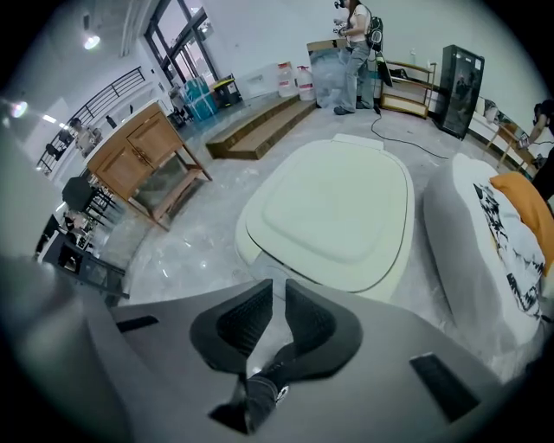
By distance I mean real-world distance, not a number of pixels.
As the crow flies, the point at (298,155) to the point at (227,223) is 63.9 cm.
Along the camera's viewing axis, the point at (296,157) is 20.2 cm out.
The point at (338,122) lies at roughly 111.1 cm from the camera.
Looking at the point at (278,239) and the point at (227,223), the camera sits closer to the point at (278,239).
The camera is separated from the point at (298,155) by 20.3 cm.
Looking through the camera, the point at (179,266) is about 66.5 cm away.
The distance separating the point at (371,170) and the point at (296,157) is roughly 11.5 cm.
